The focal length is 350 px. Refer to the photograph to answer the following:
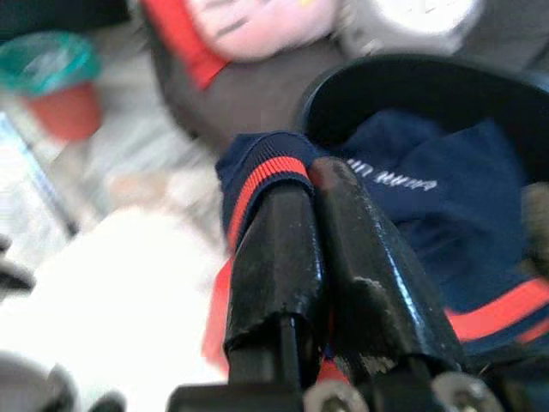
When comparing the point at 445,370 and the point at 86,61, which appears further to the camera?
the point at 86,61

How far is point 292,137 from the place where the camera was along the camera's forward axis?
10.0cm

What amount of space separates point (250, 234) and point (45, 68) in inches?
42.10

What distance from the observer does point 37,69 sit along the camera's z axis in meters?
0.88

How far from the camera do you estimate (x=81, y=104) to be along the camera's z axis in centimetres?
93.4

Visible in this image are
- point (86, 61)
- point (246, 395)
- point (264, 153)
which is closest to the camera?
point (246, 395)

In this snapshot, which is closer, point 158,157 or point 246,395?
point 246,395

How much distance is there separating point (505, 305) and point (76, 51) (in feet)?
3.59

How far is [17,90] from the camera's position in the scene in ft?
2.72

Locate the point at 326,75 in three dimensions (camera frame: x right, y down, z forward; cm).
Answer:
(4.1, -10.6, 28.6)

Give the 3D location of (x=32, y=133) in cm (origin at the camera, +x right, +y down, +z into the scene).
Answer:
(-66.3, -19.2, 93.1)

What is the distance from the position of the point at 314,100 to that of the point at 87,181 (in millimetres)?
851

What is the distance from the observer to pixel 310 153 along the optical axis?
0.312ft

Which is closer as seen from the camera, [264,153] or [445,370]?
[445,370]

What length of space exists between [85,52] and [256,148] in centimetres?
103.9

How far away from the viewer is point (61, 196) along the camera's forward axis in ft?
3.02

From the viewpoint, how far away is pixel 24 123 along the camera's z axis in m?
0.92

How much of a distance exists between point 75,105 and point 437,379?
42.29 inches

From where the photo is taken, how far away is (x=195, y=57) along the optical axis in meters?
0.72

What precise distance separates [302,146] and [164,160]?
0.94 meters

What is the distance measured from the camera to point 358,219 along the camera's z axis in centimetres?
6.5

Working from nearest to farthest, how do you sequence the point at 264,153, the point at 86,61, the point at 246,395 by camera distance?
the point at 246,395, the point at 264,153, the point at 86,61

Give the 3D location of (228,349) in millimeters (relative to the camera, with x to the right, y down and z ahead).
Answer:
(-10, 29, 69)
